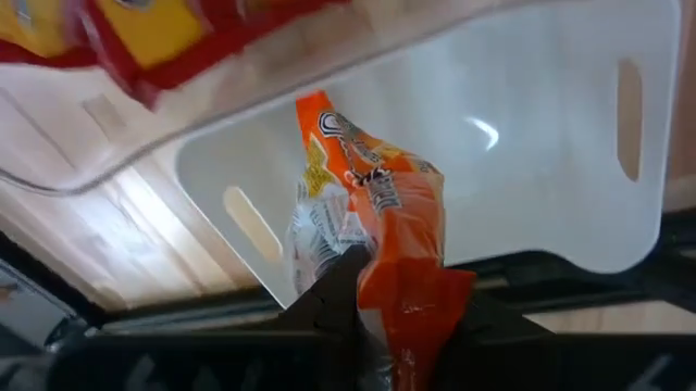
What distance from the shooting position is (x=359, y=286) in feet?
0.23

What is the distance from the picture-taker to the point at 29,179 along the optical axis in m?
0.28

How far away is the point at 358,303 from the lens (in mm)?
68

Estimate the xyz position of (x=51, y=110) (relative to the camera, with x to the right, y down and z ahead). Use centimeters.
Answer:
(-20.8, -6.2, 24.3)

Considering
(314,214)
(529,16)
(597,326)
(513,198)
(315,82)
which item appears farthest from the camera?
(597,326)

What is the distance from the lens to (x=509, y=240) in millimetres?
270

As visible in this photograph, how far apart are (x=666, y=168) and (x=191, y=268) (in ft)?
1.25

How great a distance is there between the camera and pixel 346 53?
19.7 centimetres

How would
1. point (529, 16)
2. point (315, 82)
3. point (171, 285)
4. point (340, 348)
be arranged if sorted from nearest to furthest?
point (340, 348)
point (529, 16)
point (315, 82)
point (171, 285)

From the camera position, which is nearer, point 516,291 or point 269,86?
point 269,86

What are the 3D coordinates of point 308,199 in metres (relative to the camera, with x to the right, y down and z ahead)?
(-0.015, 0.000, 0.125)

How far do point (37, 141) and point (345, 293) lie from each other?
306mm

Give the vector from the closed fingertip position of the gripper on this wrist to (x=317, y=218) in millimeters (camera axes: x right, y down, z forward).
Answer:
(-22, -12, 9)

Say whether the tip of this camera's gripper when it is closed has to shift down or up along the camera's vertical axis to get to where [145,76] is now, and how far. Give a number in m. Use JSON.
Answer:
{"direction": "up", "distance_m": 0.063}

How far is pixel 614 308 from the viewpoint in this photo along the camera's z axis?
0.29m

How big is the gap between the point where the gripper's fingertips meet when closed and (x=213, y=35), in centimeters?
11.1

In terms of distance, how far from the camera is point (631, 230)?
242 millimetres

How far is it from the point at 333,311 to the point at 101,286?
0.41 metres

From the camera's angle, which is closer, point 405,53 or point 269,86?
point 405,53

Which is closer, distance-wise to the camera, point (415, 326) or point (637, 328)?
point (415, 326)

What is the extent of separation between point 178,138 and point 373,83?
142mm

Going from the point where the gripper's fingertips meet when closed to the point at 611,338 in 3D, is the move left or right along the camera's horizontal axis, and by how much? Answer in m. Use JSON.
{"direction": "right", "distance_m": 0.016}

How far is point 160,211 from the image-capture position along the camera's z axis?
29.3cm

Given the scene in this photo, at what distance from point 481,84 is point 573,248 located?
0.14 meters

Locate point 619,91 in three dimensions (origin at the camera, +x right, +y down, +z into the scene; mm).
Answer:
(150, -60, 195)

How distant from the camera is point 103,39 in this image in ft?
0.37

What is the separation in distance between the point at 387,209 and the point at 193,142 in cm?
21.0
